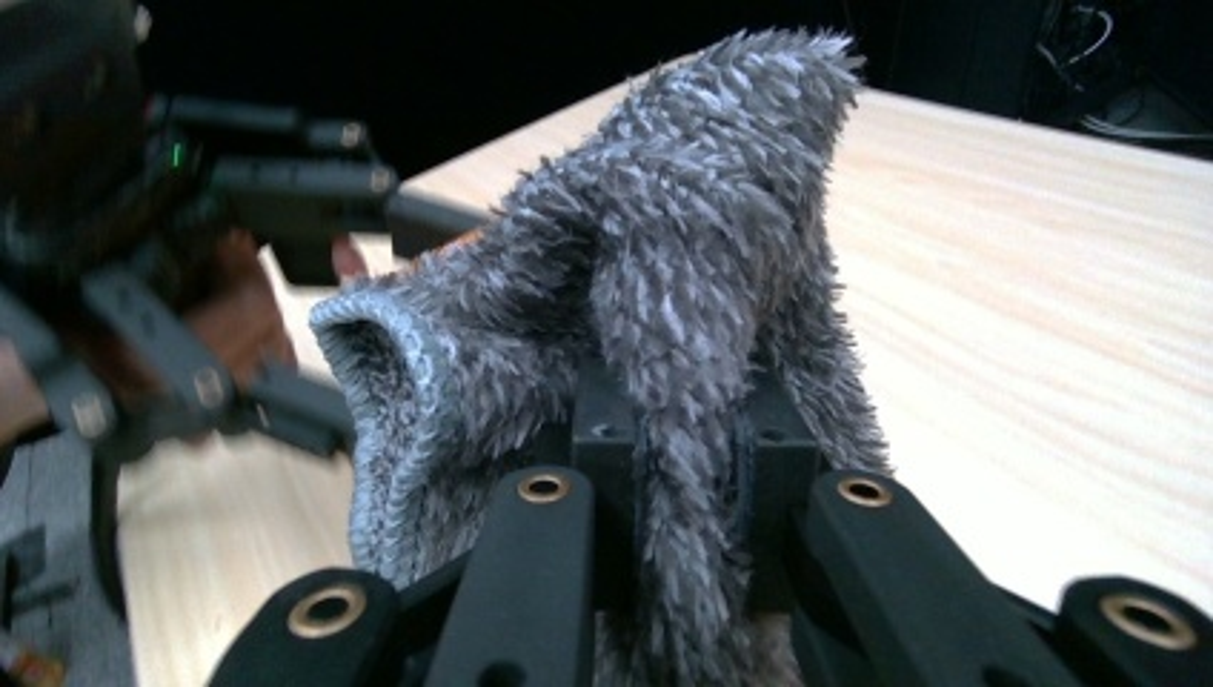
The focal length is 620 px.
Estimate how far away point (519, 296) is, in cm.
9.0
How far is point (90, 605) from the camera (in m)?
1.096
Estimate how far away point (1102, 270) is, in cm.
32.1
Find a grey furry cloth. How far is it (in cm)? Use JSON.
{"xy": [650, 259], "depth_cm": 8.1}
